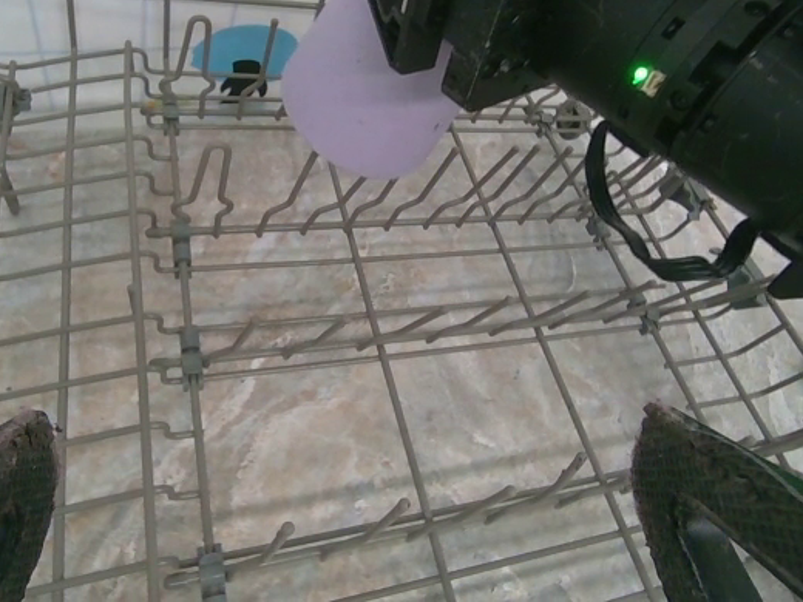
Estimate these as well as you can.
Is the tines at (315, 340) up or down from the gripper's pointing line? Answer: Move the gripper down.
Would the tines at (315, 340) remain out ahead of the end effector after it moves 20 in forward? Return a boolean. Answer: False
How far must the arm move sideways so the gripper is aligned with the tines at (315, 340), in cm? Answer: Close to 1.6 cm left.
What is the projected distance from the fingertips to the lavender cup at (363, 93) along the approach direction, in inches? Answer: I'd say 7.4 in.
